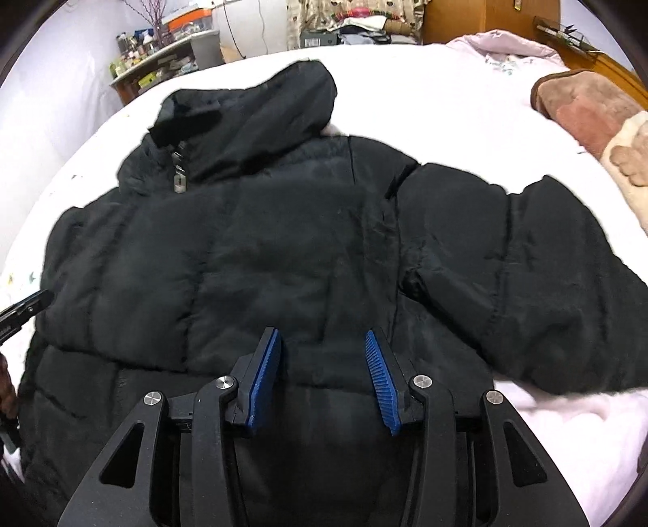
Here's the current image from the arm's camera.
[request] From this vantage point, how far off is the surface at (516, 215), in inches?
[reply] 5.2 inches.
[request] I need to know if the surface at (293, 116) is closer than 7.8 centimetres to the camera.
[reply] Nope.
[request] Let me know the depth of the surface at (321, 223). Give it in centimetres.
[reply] 14.2 centimetres.
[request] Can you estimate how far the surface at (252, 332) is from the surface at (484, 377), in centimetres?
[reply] 12.4 centimetres.
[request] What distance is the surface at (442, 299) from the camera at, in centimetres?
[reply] 12.0 centimetres.
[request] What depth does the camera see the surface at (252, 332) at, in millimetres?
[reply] 115 millimetres.
